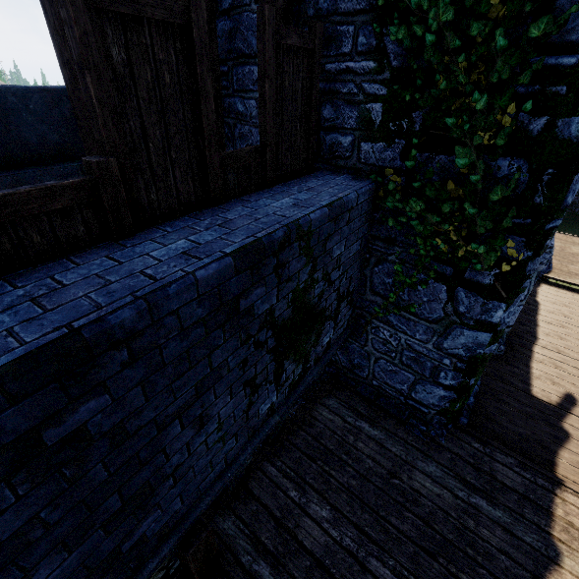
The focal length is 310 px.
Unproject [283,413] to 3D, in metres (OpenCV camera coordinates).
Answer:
(-0.08, 1.66, 4.16)

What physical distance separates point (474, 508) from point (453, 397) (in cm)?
154

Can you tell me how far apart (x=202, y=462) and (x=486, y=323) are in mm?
4003

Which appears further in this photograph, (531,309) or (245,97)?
(531,309)

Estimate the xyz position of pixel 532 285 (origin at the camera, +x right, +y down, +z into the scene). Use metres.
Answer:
(5.02, -0.07, 6.61)

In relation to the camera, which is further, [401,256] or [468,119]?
[401,256]

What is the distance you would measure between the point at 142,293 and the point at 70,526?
153 centimetres

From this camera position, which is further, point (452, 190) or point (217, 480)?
point (452, 190)

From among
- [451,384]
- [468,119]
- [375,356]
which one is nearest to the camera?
[468,119]

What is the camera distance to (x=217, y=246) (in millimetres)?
2486

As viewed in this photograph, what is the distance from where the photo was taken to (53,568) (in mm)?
1893

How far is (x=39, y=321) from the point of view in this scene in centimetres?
163

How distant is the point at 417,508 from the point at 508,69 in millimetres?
5467

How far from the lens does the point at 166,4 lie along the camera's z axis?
233 centimetres

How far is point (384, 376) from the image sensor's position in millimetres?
5861

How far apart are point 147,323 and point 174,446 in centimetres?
124

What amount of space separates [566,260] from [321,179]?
1189 cm

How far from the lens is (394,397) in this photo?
5.92 m

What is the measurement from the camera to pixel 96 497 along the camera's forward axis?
6.58ft

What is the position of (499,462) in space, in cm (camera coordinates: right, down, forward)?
(343, 283, 513)

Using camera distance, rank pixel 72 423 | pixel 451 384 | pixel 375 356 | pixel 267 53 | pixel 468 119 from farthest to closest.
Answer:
pixel 375 356
pixel 451 384
pixel 468 119
pixel 267 53
pixel 72 423

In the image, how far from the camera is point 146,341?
1948 mm

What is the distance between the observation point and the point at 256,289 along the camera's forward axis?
2779 mm
